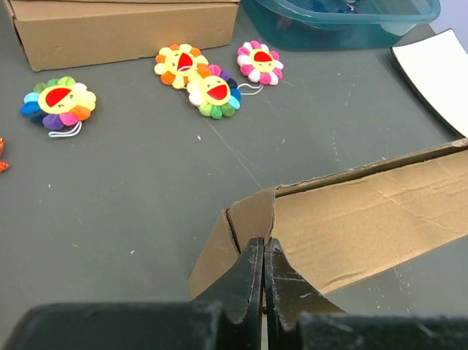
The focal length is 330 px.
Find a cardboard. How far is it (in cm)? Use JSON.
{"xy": [347, 225], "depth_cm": 19.9}
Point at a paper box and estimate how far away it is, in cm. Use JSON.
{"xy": [62, 34], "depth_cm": 35.6}
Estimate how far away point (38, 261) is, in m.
0.300
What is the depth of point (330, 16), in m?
0.451
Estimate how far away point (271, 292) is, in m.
0.088
